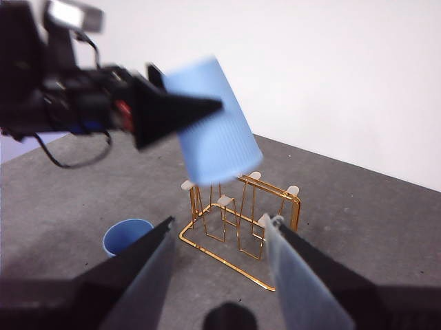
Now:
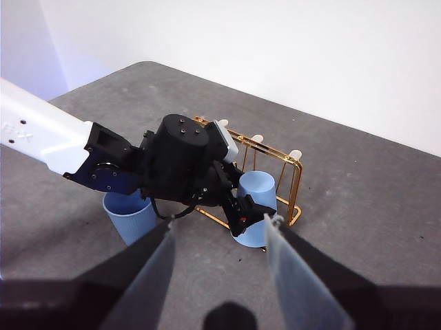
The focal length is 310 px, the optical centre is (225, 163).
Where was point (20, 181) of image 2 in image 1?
[21, 221]
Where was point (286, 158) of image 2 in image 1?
[285, 194]
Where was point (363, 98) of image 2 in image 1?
[355, 135]
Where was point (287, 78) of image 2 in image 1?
[282, 117]
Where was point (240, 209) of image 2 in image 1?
moved
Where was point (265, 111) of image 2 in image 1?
[262, 147]
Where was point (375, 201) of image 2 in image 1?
[374, 235]
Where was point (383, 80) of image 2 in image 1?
[373, 117]
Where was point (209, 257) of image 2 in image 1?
[209, 297]
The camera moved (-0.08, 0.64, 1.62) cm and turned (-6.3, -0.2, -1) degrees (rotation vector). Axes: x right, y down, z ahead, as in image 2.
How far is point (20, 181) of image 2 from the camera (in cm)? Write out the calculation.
In image 1: (21, 221)
Lens distortion: small
With the camera's turn undone = (21, 221) rotated by (6.3, 0.2, 1) degrees = (25, 183)
Disparity in x = 25 − 20 = 5 px, too small to triangulate
Estimated depth ≈ 67.2 cm
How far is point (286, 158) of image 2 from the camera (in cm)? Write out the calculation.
In image 1: (285, 194)
Lens distortion: small
With the camera's turn undone = (285, 194) rotated by (6.3, 0.2, 1) degrees = (286, 161)
Disparity in y = 161 − 158 = 3 px, too small to triangulate
Estimated depth ≈ 48.3 cm
